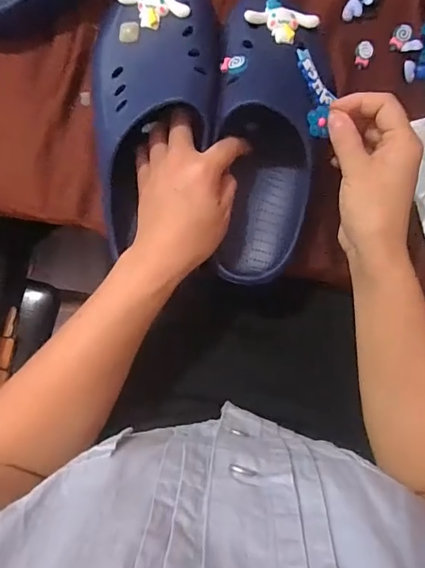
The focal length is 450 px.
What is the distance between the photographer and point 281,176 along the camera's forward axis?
16.09 inches

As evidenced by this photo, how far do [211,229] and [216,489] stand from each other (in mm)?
195

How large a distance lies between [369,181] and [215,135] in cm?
12.7

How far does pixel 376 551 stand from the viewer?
21.7cm

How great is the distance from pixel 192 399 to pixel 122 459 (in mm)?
211

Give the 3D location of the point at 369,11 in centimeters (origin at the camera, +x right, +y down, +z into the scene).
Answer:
(15.2, -26.3, 43.3)

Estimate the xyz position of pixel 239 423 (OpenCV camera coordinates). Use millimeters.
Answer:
(22, 110, 361)

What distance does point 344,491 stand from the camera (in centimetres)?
25.1

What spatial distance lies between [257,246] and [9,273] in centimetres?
37.4

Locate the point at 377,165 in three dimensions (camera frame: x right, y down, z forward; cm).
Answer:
(12.6, -9.0, 34.1)

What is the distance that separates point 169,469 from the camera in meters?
0.261

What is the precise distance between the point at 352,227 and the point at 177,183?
5.65 inches

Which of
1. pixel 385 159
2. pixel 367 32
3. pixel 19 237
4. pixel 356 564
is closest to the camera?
pixel 356 564

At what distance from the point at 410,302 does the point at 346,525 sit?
18.2 cm

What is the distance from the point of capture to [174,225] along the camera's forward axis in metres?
0.357

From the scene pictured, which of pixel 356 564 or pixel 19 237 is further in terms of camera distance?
pixel 19 237

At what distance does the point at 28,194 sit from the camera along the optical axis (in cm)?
44.4

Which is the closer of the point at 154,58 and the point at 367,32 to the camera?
the point at 154,58

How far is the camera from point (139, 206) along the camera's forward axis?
394 mm

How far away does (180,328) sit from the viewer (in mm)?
482

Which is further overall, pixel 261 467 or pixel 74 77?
pixel 74 77

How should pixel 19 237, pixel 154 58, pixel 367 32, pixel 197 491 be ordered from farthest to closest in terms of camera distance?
pixel 19 237, pixel 367 32, pixel 154 58, pixel 197 491

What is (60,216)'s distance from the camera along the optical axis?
446 mm
